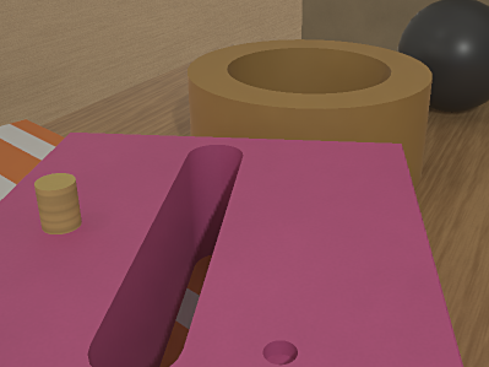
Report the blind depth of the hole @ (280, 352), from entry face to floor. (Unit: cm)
0.4 cm
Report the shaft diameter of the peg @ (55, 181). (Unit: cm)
1.0 cm
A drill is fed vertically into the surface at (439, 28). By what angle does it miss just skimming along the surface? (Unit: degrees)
38 degrees
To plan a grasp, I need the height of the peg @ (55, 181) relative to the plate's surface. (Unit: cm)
1.3 cm
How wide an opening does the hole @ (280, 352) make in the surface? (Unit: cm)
0.7 cm
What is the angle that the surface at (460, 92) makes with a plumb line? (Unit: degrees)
24 degrees
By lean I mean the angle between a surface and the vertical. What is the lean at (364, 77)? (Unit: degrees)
0 degrees
